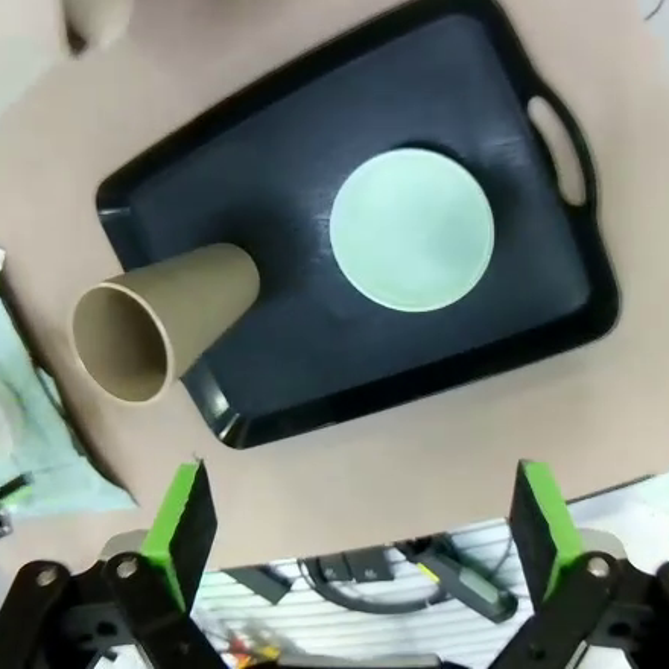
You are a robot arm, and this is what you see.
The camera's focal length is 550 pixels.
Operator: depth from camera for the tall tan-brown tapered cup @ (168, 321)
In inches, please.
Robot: About 13 in.
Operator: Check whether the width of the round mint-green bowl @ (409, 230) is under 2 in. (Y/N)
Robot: N.
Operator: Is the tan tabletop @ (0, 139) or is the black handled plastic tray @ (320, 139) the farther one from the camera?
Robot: The tan tabletop.
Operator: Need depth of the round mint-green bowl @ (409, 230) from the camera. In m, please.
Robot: About 0.38 m.
